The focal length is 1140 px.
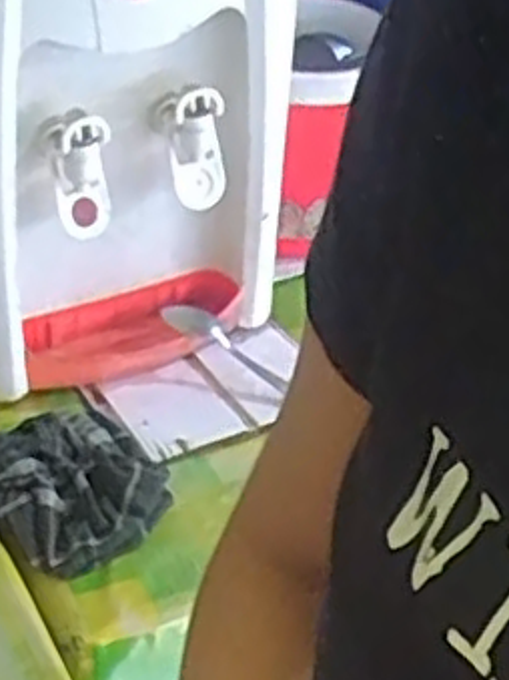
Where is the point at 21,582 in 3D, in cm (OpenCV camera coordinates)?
(-16.4, 17.0, 78.7)

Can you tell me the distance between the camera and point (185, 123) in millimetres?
919

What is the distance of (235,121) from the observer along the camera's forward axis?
37.74 inches

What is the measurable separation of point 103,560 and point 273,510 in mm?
425

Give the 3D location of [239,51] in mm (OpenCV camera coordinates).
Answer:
(-13, -228, 927)

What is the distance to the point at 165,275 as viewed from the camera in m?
1.073

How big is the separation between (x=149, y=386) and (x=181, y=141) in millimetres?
214

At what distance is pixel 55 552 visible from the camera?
0.813 meters

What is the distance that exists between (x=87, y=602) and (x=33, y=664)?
7.8 centimetres

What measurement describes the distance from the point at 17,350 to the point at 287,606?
628mm

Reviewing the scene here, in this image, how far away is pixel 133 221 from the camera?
1002 mm

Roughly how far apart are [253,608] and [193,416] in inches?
21.92

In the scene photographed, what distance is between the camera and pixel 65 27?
2.747ft

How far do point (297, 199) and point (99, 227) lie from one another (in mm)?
276

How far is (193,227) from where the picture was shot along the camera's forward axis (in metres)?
1.062

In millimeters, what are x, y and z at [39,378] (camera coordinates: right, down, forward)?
(-192, 34, 1008)

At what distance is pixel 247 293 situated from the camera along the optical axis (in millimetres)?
1057

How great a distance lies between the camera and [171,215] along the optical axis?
3.389 ft
